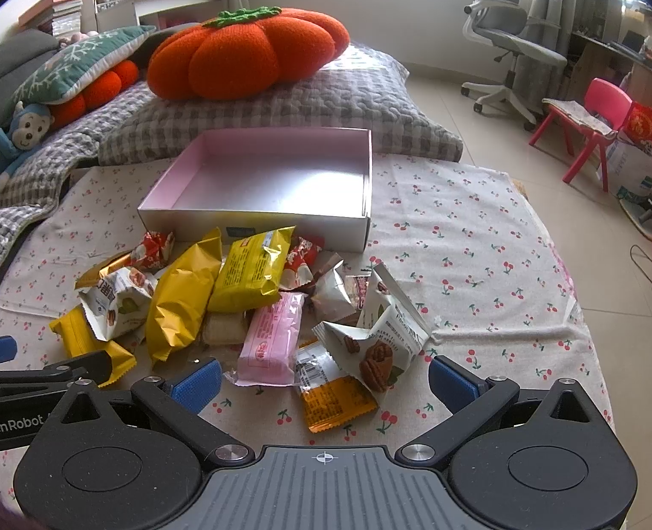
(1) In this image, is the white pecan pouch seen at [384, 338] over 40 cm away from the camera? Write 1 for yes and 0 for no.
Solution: 0
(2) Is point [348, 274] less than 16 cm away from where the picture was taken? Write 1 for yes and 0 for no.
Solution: 0
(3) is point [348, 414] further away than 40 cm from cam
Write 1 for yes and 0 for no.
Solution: 0
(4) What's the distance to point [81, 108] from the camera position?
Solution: 54.5 cm
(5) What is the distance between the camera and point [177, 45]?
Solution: 39.4 cm
